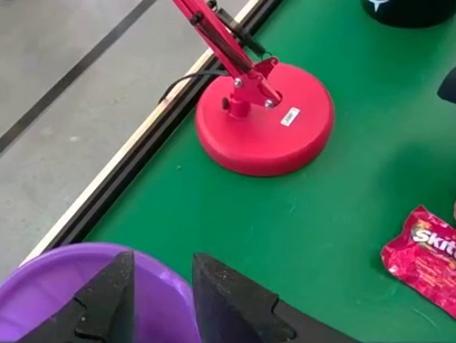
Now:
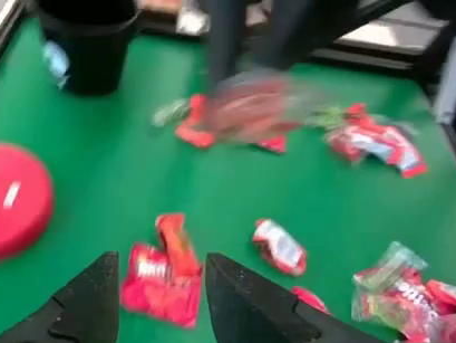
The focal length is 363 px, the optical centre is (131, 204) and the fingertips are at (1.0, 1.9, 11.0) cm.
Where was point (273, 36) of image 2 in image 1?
out of view
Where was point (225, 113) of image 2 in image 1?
out of view
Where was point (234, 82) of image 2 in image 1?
out of view
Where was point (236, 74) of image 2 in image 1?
out of view
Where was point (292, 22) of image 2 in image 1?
out of view
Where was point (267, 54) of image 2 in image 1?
out of view
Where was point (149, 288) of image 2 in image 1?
[423, 260]
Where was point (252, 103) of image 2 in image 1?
out of view
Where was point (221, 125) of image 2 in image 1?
out of view
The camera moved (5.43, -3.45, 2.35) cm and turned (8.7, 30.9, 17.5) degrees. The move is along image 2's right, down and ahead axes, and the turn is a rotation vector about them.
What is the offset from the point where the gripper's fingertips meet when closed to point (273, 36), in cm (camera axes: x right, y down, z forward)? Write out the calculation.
Same point in image 1: out of view, so can't triangulate
Depth ≈ 13.3 cm
Right of the camera = (x - centre x) · depth / focal length = (273 - 131) · 13.3 / 363 = 5.2 cm
Down from the camera = (y - centre y) · depth / focal length = (36 - 204) · 13.3 / 363 = -6.2 cm
From the fingertips = (right, down, depth) - fingertips = (5.2, -6.2, 13.3) - (1.0, 1.9, 11.0) = (4.2, -8.1, 2.3) cm
Between the fingers? no
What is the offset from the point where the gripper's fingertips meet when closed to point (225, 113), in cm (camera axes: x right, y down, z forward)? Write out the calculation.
Same point in image 1: out of view, so can't triangulate
Depth ≈ 13.6 cm
Right of the camera = (x - centre x) · depth / focal length = (225 - 131) · 13.6 / 363 = 3.5 cm
Down from the camera = (y - centre y) · depth / focal length = (113 - 204) · 13.6 / 363 = -3.4 cm
From the fingertips = (right, down, depth) - fingertips = (3.5, -3.4, 13.6) - (1.0, 1.9, 11.0) = (2.5, -5.3, 2.6) cm
Between the fingers? no
